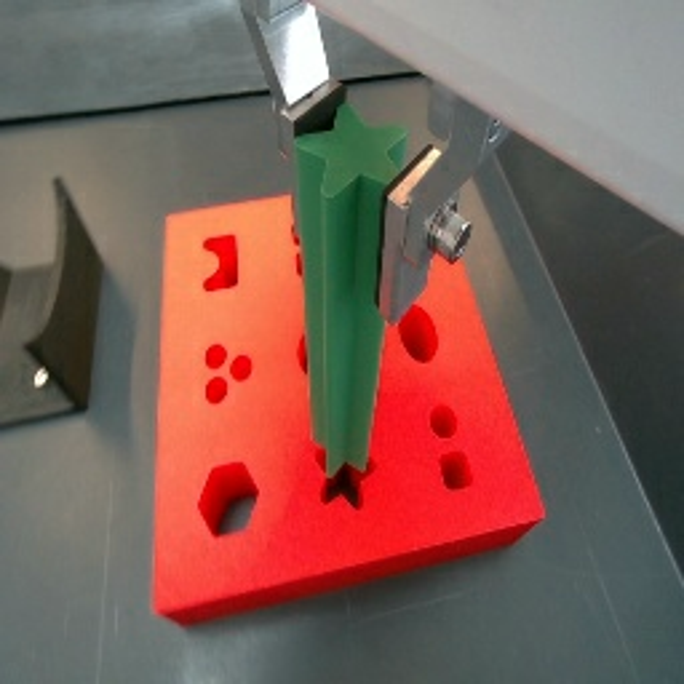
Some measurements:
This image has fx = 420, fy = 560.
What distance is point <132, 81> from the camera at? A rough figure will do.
Roughly 473 millimeters

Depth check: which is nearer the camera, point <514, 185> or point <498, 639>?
Point <498, 639>

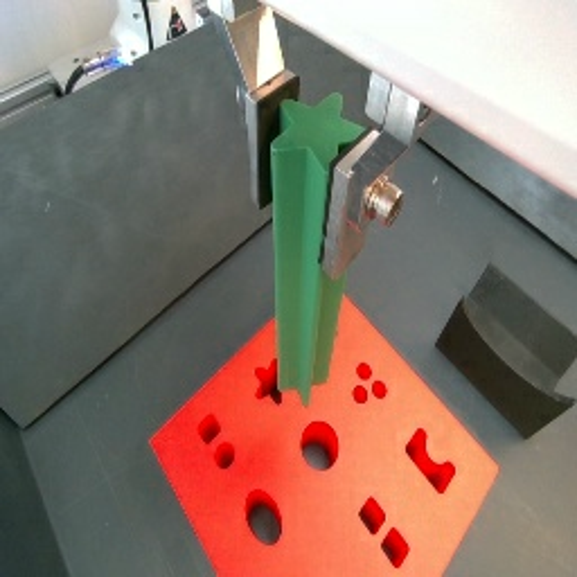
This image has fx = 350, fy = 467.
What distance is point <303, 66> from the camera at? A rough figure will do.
Roughly 515 millimeters

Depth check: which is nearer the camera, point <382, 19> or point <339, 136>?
Point <382, 19>

